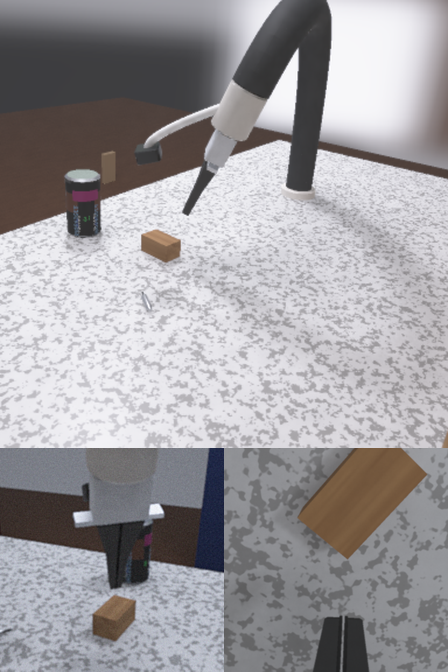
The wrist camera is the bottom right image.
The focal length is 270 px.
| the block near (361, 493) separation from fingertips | 7.4 centimeters |
